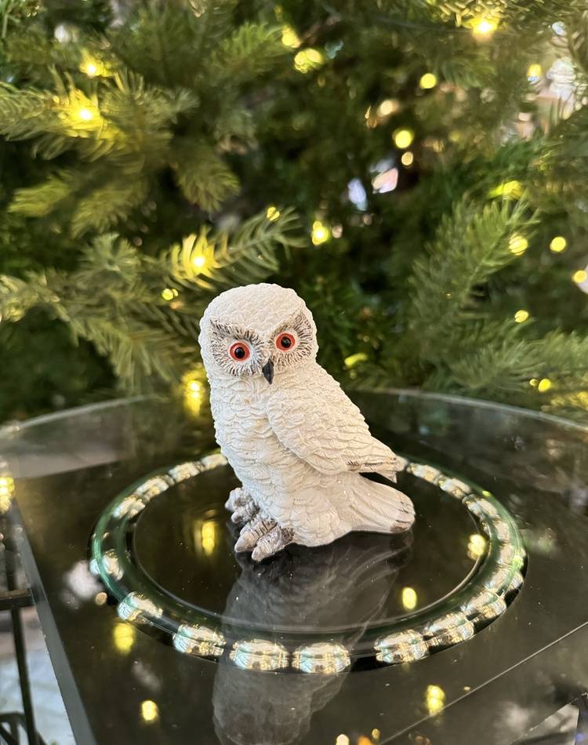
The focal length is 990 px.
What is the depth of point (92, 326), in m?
0.381
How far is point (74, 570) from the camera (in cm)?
34.1
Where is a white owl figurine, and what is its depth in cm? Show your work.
Position in the image: (290, 427)
Endpoints: (229, 291), (339, 536)
Span in pixels = √((339 - 229)² + (536 - 291)²) = 269 px
Real span ≈ 9.0 cm
Depth = focal length · real span / span in pixels = 990 · 9.0 / 269 = 33.1 cm
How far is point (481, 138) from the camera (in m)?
0.423
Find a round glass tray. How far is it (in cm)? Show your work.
Position in the image: (307, 583)
Endpoints: (91, 567), (520, 583)
Span in pixels = √((520 - 91)² + (583 - 567)²) = 429 px
Real span ≈ 14.5 cm
Depth = focal length · real span / span in pixels = 990 · 14.5 / 429 = 33.5 cm
